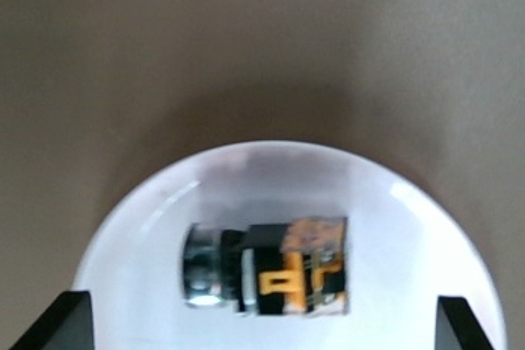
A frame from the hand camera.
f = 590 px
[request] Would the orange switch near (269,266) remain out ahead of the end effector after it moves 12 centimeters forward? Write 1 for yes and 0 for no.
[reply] 0
